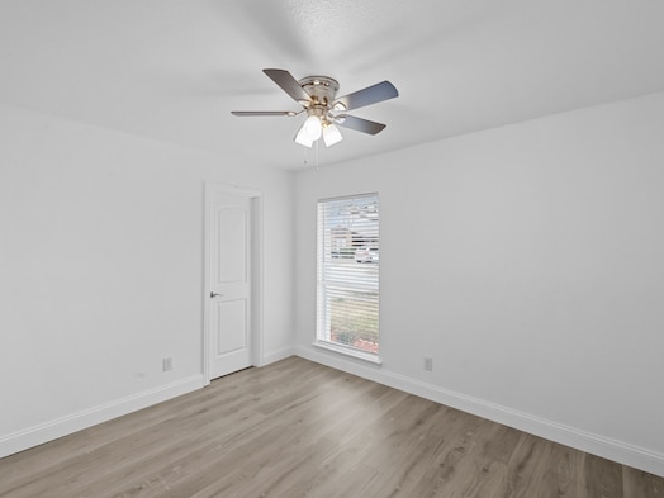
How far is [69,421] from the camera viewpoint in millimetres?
2679

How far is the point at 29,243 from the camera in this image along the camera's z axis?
2529 millimetres

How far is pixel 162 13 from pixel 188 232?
233 cm

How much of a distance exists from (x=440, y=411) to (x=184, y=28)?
338 cm

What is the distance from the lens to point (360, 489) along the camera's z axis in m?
2.08

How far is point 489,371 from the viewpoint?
2932 millimetres

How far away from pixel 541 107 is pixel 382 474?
9.22ft

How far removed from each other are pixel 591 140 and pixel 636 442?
213 centimetres

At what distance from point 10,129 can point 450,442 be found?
4.00 meters

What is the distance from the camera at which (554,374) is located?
2606 mm

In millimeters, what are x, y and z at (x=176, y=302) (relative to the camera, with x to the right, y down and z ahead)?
(-1575, 540, 3400)

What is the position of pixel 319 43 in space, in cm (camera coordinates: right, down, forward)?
(-6, -103, 167)

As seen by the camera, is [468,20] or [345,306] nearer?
[468,20]

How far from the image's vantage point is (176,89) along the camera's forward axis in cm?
218

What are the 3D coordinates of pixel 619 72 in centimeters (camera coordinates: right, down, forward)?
(168, -103, 196)

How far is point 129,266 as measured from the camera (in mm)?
3067

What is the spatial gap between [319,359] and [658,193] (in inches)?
141

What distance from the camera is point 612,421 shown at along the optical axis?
2364mm

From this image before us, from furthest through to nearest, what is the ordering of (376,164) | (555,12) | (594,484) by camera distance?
1. (376,164)
2. (594,484)
3. (555,12)

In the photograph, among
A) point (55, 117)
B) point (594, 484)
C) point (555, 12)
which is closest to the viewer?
point (555, 12)

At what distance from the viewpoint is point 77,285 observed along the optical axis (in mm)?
2763

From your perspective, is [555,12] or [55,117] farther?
[55,117]

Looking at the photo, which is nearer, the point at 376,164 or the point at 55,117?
the point at 55,117
